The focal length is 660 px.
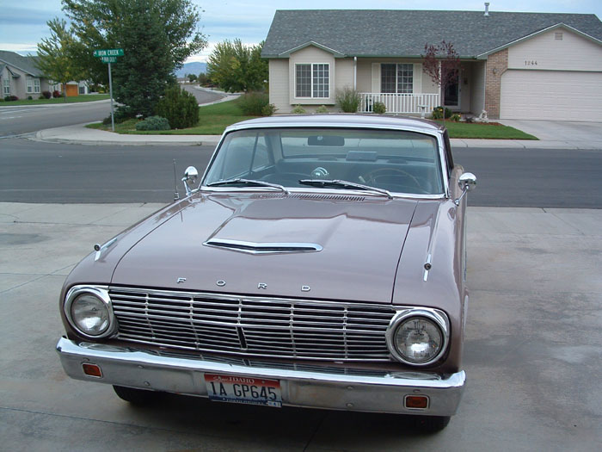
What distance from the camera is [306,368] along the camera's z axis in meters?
3.25

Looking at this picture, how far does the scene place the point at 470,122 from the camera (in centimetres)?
2775

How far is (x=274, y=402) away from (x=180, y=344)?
578mm

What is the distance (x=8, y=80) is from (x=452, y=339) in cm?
7807

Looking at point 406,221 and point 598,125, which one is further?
point 598,125

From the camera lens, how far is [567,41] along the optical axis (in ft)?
94.2

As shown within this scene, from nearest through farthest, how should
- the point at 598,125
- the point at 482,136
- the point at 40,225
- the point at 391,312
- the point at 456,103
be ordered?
1. the point at 391,312
2. the point at 40,225
3. the point at 482,136
4. the point at 598,125
5. the point at 456,103

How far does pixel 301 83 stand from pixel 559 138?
39.3ft

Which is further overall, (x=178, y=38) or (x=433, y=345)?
(x=178, y=38)

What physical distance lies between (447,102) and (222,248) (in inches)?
1203

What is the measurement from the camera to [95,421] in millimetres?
3984

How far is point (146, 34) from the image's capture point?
91.0 ft

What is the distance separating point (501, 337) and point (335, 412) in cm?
186

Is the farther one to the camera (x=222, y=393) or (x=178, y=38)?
(x=178, y=38)

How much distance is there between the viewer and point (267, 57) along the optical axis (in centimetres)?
2981

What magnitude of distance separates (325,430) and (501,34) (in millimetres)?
30461

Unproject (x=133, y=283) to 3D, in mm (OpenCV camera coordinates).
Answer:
(-864, 298, 3414)

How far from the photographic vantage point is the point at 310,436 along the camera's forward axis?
3793 millimetres

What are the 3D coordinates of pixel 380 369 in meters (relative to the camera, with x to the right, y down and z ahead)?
(0.39, 0.70, 3.20)

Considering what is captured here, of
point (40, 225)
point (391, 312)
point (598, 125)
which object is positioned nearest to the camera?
point (391, 312)

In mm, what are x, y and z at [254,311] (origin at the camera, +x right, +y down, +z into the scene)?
(-230, 418, 3246)

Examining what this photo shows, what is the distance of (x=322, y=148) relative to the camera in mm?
5004

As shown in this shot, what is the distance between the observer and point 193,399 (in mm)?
4266
